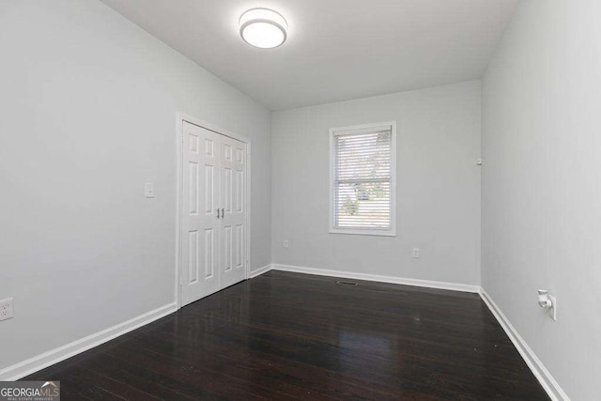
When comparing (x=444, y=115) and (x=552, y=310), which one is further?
(x=444, y=115)

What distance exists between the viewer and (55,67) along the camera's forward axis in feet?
6.46

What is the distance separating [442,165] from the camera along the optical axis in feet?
12.2

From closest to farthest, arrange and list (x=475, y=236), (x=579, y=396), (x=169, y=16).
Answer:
(x=579, y=396)
(x=169, y=16)
(x=475, y=236)

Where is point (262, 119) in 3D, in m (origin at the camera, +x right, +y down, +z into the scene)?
(-0.60, -1.28, 4.51)

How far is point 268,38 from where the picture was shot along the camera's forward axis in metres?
2.49

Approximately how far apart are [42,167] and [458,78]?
4189mm

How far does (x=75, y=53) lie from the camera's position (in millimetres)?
2080

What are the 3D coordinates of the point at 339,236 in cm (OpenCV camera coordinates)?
(59, 54, 429)

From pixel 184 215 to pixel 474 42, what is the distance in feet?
11.0

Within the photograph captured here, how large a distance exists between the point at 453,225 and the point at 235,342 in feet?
9.75

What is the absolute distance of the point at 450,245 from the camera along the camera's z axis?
3680 mm

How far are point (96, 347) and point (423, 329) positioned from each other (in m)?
2.66

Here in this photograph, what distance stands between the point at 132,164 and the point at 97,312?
1.22 meters

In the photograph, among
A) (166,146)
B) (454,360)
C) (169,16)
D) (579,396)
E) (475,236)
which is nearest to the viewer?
(579,396)

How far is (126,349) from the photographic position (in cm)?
215

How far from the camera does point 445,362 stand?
197 cm

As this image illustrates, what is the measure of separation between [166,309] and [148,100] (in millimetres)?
2018

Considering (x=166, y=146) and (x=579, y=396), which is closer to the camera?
(x=579, y=396)

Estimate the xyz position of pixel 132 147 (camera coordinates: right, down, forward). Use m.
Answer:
(-1.47, -0.46, 2.50)

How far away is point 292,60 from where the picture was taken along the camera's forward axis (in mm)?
3080

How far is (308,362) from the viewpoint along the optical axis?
1985mm

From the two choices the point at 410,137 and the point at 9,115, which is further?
the point at 410,137
